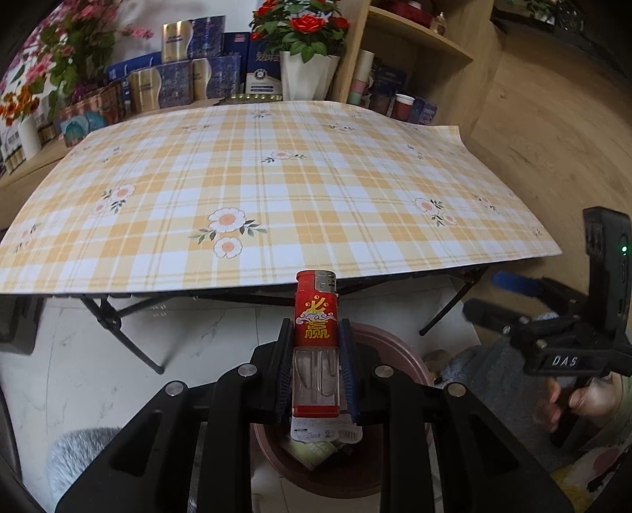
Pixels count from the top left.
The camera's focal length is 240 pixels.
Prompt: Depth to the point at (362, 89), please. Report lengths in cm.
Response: Roughly 60.4 cm.

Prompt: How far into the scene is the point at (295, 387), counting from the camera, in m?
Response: Roughly 0.107 m.

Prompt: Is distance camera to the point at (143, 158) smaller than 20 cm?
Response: No.

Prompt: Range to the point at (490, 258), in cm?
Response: Roughly 27.5 cm.

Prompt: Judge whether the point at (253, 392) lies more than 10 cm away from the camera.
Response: No.

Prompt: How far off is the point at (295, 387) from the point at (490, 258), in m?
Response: Roughly 0.313 m.

